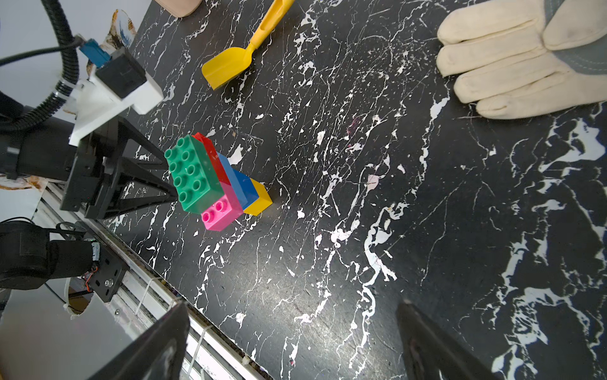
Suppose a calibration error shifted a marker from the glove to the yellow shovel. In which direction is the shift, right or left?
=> left
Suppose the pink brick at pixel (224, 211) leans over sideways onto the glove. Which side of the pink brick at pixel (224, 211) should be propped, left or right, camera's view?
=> right
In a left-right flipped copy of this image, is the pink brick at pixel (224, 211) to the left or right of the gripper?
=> right
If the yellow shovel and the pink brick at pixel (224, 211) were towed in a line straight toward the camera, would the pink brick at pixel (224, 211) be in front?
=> yes
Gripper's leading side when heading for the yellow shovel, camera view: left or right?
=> left
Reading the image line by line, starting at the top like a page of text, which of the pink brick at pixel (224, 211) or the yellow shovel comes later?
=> the pink brick
